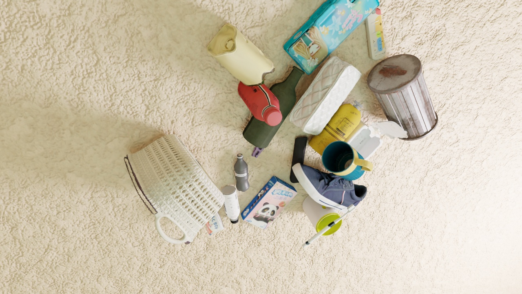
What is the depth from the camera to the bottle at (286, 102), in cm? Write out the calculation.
Edge pixels: (299, 68), (252, 144)
Physical span parallel to the image plane ≈ 21.4 cm
Apparent span = √((299 - 252)² + (144 - 68)²) = 89 px
Focal length ≈ 370 px
Depth = focal length · physical span / apparent span = 370 · 21.4 / 89 = 89.0 cm
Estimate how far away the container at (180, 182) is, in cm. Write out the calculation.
Edge pixels: (143, 147), (193, 240)
Physical span parallel to the image plane ≈ 23.2 cm
Apparent span = √((193 - 143)² + (240 - 147)²) = 106 px
Depth = focal length · physical span / apparent span = 370 · 23.2 / 106 = 81.0 cm
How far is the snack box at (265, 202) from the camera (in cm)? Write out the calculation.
Edge pixels: (286, 183), (251, 224)
Physical span parallel to the image plane ≈ 15.5 cm
Apparent span = √((286 - 251)² + (224 - 183)²) = 54 px
Depth = focal length · physical span / apparent span = 370 · 15.5 / 54 = 106.2 cm
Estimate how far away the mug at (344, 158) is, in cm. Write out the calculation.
Edge pixels: (325, 147), (361, 176)
Physical span parallel to the image plane ≈ 11.6 cm
Apparent span = √((361 - 325)² + (176 - 147)²) = 46 px
Depth = focal length · physical span / apparent span = 370 · 11.6 / 46 = 93.3 cm
